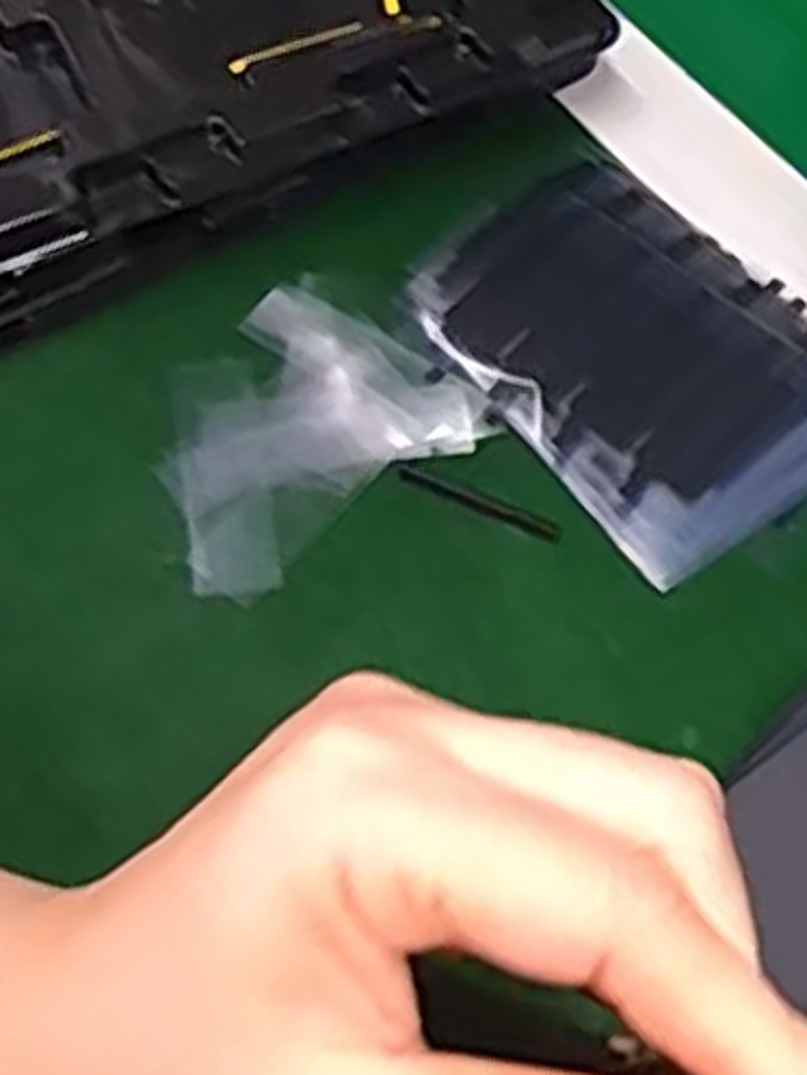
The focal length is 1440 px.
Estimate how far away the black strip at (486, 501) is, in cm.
35.4
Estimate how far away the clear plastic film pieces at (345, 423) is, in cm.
36.5
